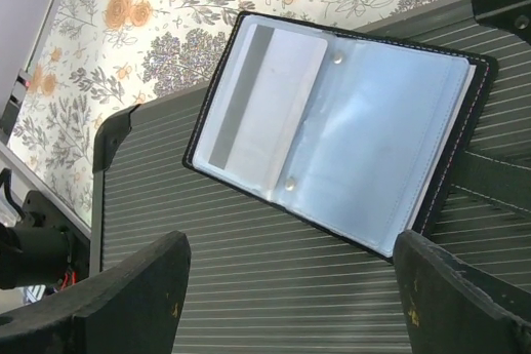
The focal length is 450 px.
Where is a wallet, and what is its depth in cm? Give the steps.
Position in the image: (341, 109)
Opposite edges: (298, 216), (372, 37)
Apparent span = √((372 - 298)² + (216 - 37)²) = 194 px
Actual span ≈ 9.8 cm
Depth = focal length · actual span / apparent span = 450 · 9.8 / 194 = 22.7 cm
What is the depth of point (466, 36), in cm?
20.7
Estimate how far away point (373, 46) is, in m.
0.221
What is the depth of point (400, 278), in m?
0.144
